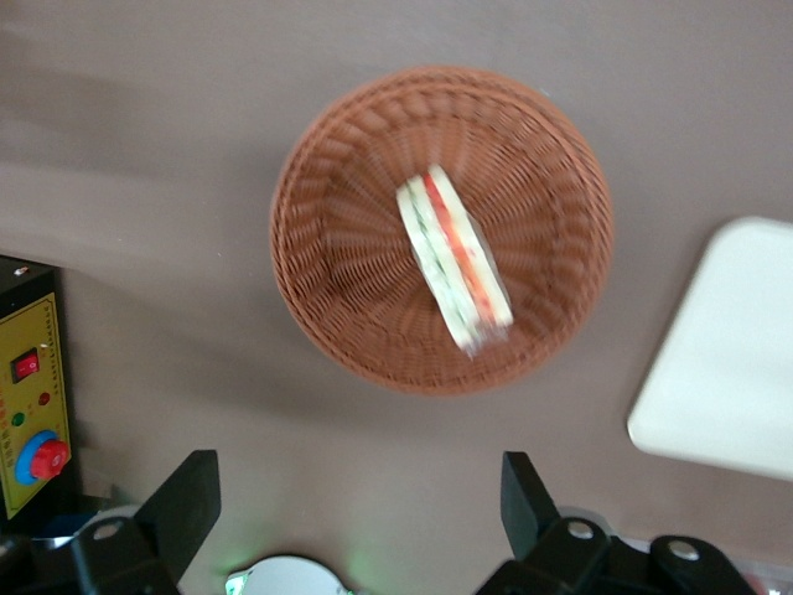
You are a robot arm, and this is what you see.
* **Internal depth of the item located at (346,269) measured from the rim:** 4 cm
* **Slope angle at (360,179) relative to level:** 2°
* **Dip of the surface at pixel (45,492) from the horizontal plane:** 89°
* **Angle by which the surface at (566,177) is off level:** 64°
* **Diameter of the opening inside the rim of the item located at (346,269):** 27 cm
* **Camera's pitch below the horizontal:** 67°
